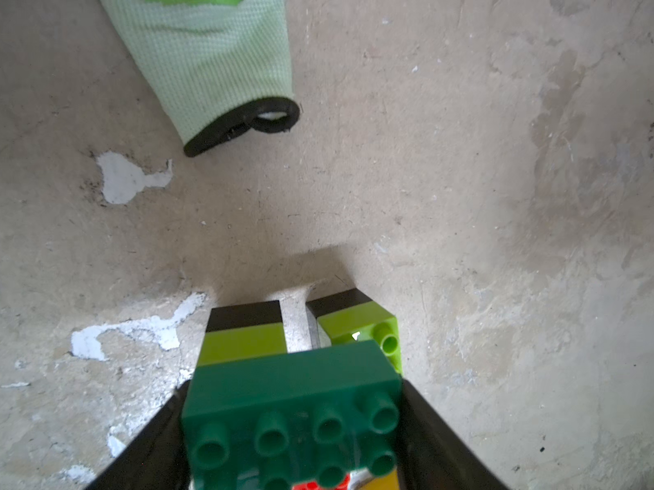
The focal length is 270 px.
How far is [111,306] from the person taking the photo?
0.117 m

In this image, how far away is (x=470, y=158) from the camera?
17.4 cm

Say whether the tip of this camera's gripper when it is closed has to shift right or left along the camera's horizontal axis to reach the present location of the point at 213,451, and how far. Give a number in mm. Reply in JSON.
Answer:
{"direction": "left", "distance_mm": 19}

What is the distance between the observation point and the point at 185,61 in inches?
3.92

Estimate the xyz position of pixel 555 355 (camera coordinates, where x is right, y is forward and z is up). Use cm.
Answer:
(17.3, 23.2, -7.9)

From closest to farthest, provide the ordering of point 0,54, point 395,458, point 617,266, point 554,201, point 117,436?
point 395,458 → point 0,54 → point 117,436 → point 554,201 → point 617,266

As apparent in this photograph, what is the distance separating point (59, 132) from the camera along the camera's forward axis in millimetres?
100

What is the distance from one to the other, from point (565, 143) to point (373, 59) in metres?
0.147

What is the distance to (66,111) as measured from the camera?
0.100 meters

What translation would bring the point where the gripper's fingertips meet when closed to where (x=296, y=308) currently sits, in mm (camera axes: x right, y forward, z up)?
(-8, 54, 16)

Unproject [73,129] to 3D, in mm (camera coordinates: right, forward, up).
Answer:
(-104, 102, 45)

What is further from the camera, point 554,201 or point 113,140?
point 554,201

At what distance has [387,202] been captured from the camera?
0.522 ft

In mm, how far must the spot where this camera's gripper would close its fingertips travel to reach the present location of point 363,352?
26

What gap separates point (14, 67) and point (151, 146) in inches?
2.07

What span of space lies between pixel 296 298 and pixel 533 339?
18.5cm

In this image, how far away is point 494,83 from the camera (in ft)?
0.563

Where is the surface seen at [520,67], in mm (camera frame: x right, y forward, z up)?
(115, 176, 100)

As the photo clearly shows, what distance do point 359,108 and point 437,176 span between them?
0.199 ft

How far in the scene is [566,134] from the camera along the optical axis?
0.650 feet

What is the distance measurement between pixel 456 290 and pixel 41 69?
233 mm

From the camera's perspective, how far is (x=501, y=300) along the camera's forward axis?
0.663 ft

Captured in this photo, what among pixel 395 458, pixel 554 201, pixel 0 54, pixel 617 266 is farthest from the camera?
pixel 617 266

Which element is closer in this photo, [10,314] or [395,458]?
[395,458]

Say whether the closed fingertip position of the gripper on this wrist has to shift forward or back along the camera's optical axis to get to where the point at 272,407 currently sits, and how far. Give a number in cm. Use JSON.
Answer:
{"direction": "back", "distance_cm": 2.0}

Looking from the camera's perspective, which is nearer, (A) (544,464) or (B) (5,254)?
(B) (5,254)

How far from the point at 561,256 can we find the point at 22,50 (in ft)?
1.045
